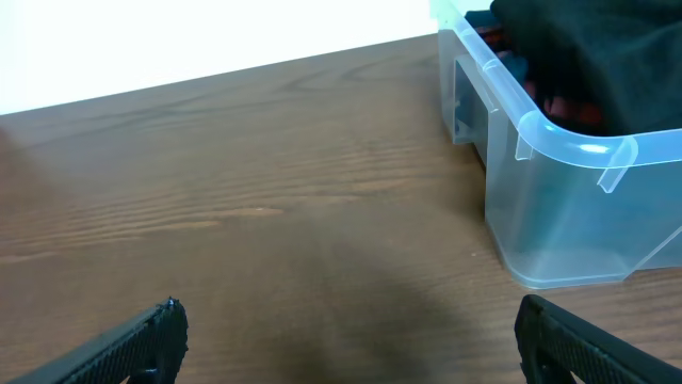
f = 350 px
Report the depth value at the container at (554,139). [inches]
Depth: 5.7 in.
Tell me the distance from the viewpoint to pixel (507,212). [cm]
I'd say 22.6 cm.
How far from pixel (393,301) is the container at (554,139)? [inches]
Around 6.0 in, point to point.
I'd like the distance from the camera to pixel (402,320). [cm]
Maybe 23.7 cm.
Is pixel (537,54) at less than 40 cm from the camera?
Yes
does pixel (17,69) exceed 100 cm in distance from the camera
No
